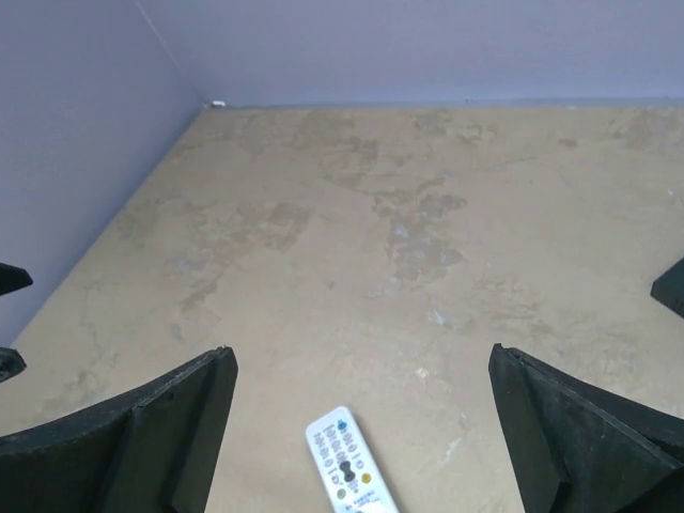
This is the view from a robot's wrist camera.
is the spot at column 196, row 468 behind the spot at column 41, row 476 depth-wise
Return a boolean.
True
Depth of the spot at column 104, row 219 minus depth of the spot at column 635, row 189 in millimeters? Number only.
346
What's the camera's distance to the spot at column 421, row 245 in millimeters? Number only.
553
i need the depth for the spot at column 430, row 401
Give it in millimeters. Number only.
437
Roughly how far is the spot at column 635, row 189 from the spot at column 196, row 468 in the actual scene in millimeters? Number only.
539
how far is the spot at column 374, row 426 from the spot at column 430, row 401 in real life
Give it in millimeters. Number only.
59
